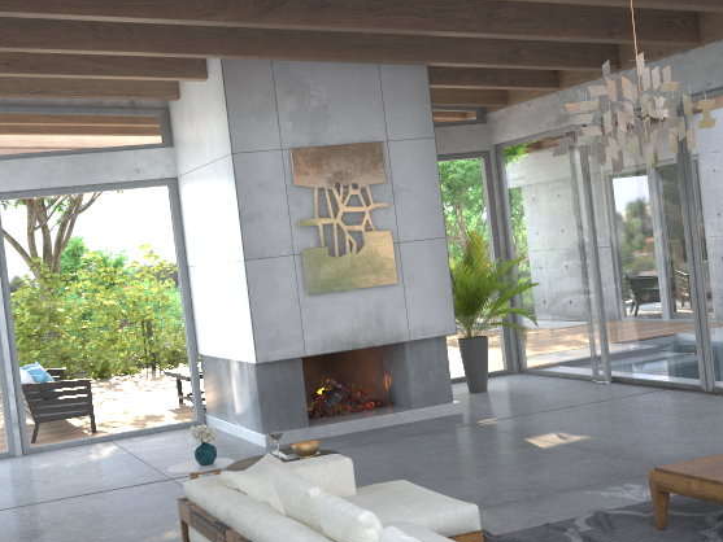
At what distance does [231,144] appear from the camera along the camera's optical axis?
407 inches

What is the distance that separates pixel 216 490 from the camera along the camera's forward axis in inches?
238

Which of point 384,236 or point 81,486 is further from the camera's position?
point 384,236

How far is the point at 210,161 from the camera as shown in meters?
11.0

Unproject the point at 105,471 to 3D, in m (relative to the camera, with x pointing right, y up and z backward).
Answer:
(-2.26, -1.77, -10.08)

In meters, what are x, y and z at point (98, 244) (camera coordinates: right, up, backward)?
(-2.76, 0.28, -11.99)

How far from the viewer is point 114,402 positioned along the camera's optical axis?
12.0 meters

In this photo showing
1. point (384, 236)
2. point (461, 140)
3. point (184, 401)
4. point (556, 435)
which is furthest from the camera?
point (461, 140)

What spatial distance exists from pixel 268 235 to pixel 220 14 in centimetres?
253

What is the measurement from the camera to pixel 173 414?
12.2 metres

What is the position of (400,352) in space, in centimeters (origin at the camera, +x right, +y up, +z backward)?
(38, -79, -1121)

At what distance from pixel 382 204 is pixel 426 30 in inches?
85.6

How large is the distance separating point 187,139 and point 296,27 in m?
3.22

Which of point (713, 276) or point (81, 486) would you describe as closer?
point (81, 486)

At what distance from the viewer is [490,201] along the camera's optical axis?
45.1 feet

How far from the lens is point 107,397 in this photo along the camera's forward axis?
12.0 m

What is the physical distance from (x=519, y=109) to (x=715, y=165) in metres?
3.10

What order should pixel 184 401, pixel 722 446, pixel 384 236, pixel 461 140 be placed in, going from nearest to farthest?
pixel 722 446 → pixel 384 236 → pixel 184 401 → pixel 461 140

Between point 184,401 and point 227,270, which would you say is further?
point 184,401

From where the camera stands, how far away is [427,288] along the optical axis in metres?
11.1

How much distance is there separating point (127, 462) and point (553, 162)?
5.60m

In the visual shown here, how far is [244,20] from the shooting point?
8546 mm

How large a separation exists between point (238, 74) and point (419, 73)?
5.95ft
